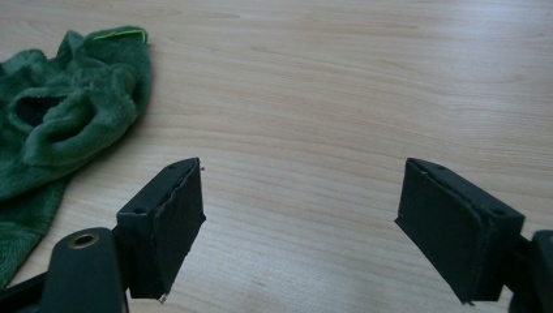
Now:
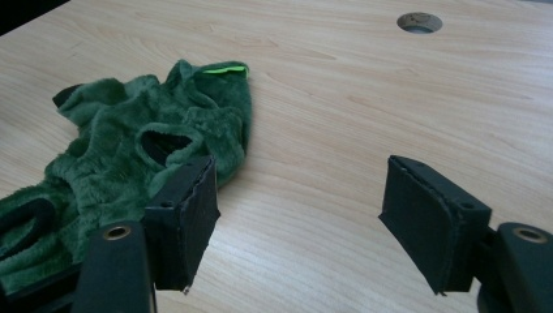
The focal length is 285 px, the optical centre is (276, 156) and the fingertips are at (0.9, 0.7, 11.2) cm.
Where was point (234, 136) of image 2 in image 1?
[121, 87]
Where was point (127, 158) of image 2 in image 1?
[0, 130]
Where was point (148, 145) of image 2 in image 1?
[24, 112]
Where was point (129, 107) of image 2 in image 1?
[4, 81]
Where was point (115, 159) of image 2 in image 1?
out of view
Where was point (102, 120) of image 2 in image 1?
out of view
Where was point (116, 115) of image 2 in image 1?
out of view
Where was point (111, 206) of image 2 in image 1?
out of view
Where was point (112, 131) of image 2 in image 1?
out of view
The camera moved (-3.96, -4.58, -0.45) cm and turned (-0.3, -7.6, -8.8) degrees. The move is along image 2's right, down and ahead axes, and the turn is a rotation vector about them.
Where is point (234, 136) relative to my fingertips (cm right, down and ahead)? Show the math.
Match in image 1: (121, 87)
Lens distortion: small
With the camera's turn undone = (121, 87) rotated by (0.3, 7.6, 8.8) degrees = (178, 71)
Parallax in y = 71 - 136 = -65 px
Pixels from centre = 71 - 156 = -85 px
Depth = (focal length × move down - pixels from centre × move ahead) / parallax = (285 × (-4.58) - (-85) × (-0.45)) / (-65) = (-1305.3 - 38.25) / (-65) = -1343.55 / (-65) = 20.7 cm
Right of the camera = (x - centre x) × depth / focal length = (234 - 276) × 20.7 / 285 = -3.1 cm
Down from the camera = (y - centre y) × depth / focal length = (136 - 156) × 20.7 / 285 = -1.5 cm
From the fingertips = (right, down, depth) - fingertips = (-3.1, -1.5, 20.7) - (0.9, 0.7, 11.2) = (-4.0, -2.2, 9.5) cm
Would the fingertips close on that exact spot? no
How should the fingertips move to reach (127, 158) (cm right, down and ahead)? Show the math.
Match in image 1: (0, 130)
Lens distortion: small
With the camera's turn undone = (0, 130) rotated by (0.3, 7.6, 8.8) degrees = (71, 96)
Parallax in y = 96 - 158 = -62 px
Pixels from centre = 96 - 156 = -60 px
Depth = (focal length × move down - pixels from centre × move ahead) / parallax = (285 × (-4.58) - (-60) × (-0.45)) / (-62) = (-1305.3 - 27) / (-62) = -1332.3 / (-62) = 21.5 cm
Right of the camera = (x - centre x) × depth / focal length = (127 - 276) × 21.5 / 285 = -11.2 cm
Down from the camera = (y - centre y) × depth / focal length = (158 - 156) × 21.5 / 285 = 0.2 cm
From the fingertips = (right, down, depth) - fingertips = (-11.2, 0.2, 21.5) - (0.9, 0.7, 11.2) = (-12.1, -0.5, 10.3) cm
Would the fingertips close on that exact spot? no
